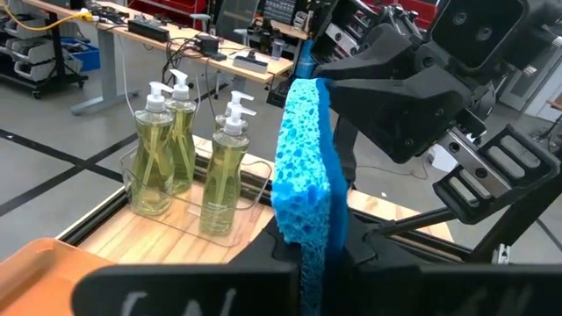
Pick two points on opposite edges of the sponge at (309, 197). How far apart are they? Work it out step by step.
Actual size ≈ 1.8 cm
Edge pixels: (271, 197), (346, 197)
Size in pixels = 346 - 271 = 75 px
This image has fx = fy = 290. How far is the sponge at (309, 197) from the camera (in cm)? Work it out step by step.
Depth = focal length × actual size / size in pixels = 290 × 1.8 / 75 = 7.0 cm
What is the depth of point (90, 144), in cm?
203.2
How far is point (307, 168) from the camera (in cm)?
7.1
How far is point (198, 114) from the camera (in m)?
2.812
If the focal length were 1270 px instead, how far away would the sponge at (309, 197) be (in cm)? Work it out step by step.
Depth = focal length × actual size / size in pixels = 1270 × 1.8 / 75 = 30.5 cm
